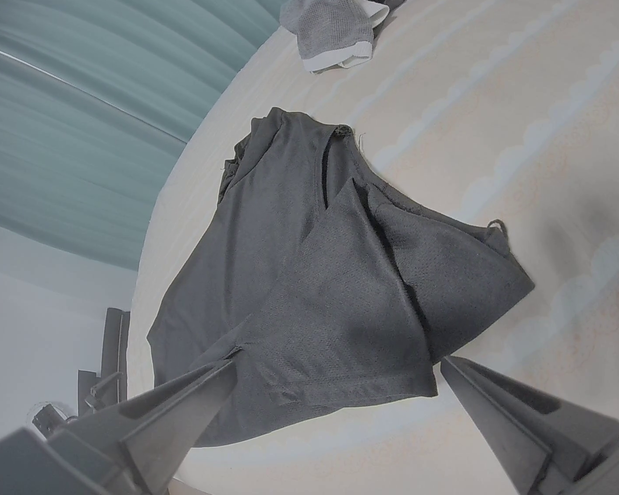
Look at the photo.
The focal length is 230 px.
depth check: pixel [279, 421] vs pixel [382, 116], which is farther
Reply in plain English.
Of pixel [279, 421] and pixel [382, 116], the one with the larger depth is pixel [382, 116].
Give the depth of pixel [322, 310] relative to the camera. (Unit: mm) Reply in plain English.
The depth of pixel [322, 310] is 161 mm.
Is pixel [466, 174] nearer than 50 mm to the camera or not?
No
